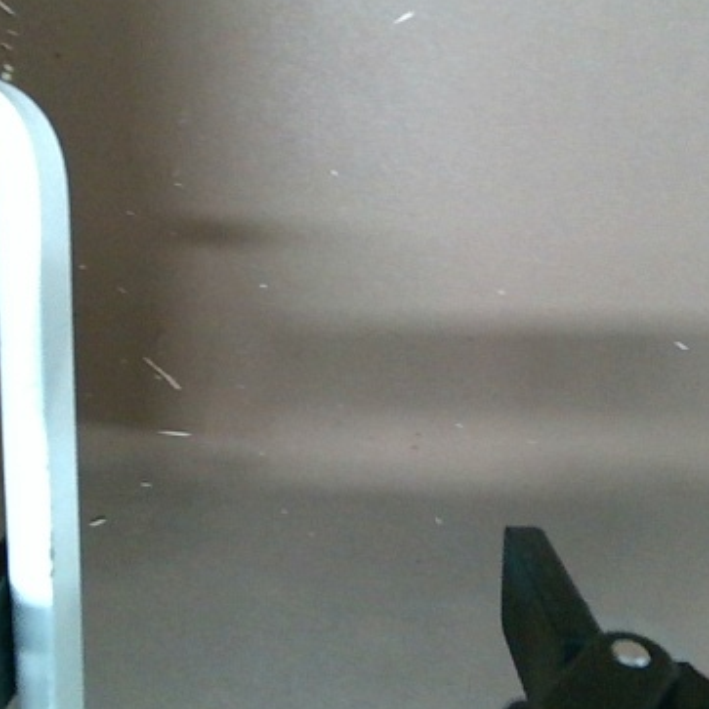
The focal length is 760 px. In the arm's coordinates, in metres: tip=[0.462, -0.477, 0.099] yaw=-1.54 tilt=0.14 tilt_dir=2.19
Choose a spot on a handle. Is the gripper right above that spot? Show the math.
Handle: at (12, 127)
Spot straight below the gripper: (333, 398)
Offset right in the image ≈ -0.030 m
Offset up in the image ≈ 0.092 m
Image right, in the arm's axes = (cos(yaw), sin(yaw)) = (cos(-1.54), sin(-1.54)) = (0.031, -1.000)
Image up, in the arm's axes = (-sin(yaw), cos(yaw)) = (1.000, 0.031)
Move = offset right × image right + offset up × image up = -0.030 × (0.031, -1.000) + 0.092 × (1.000, 0.031) = (0.091, 0.033) m
New position = tip + move = (0.462, -0.477) + (0.091, 0.033) = (0.553, -0.444) m
Length of the move = √(0.091² + 0.033²) = 0.097 m
Lined up (within 0.02 m)? 0.097 ≥ 0.02, so no
